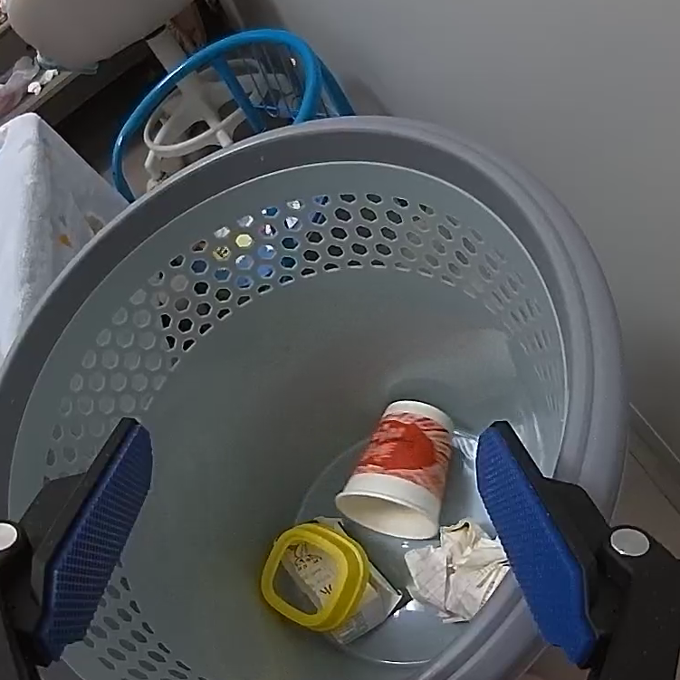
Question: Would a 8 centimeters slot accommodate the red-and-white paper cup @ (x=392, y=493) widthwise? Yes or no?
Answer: Yes.

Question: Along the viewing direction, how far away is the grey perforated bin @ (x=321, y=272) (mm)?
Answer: Roughly 307 millimeters.

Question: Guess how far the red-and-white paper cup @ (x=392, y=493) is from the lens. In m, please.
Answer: Roughly 0.331 meters.

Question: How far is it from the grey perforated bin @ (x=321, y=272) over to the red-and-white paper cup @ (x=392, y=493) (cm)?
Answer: Roughly 14.7 centimeters.

